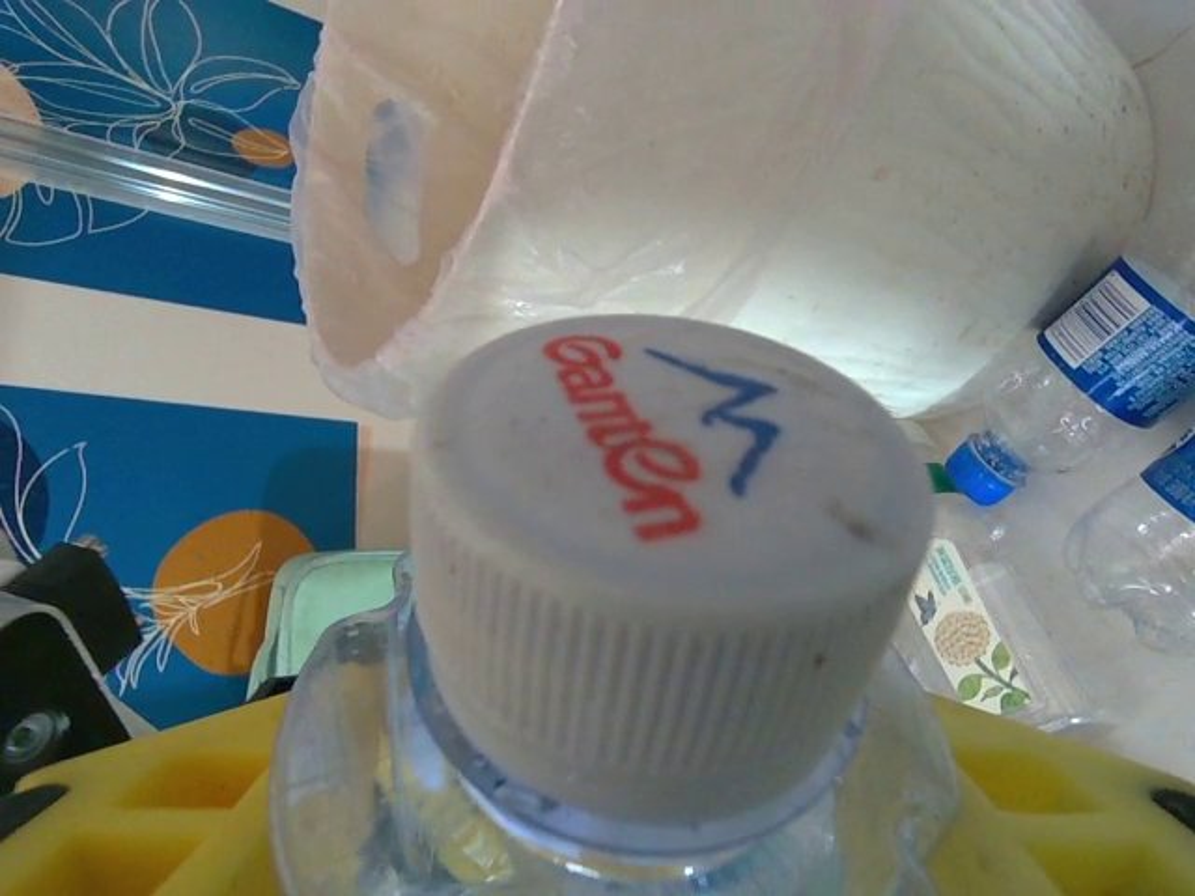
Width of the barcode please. Just about 1.9 cm.
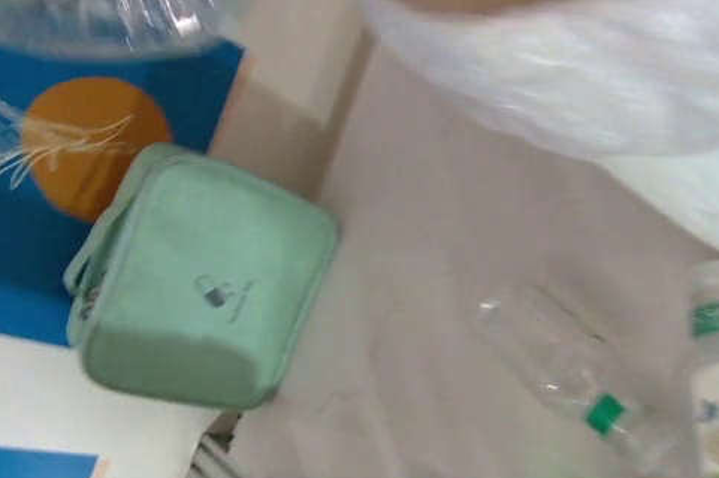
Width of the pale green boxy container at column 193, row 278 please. Just about 24.3 cm.
